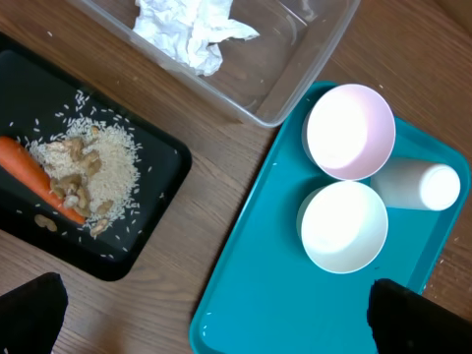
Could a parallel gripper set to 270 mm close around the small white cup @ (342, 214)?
Yes.
